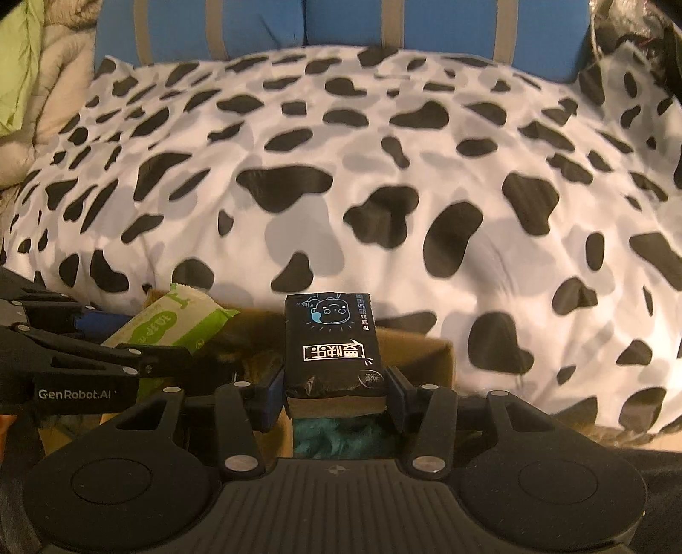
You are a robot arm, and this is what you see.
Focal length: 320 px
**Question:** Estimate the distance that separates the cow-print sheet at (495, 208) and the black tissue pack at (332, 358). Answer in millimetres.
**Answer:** Best guess: 231mm.

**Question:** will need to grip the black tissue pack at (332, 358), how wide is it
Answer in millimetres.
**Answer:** About 41mm across.

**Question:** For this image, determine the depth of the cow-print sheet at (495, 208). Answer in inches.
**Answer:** Around 10.6in.

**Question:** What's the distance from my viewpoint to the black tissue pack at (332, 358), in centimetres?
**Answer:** Roughly 13.6cm.

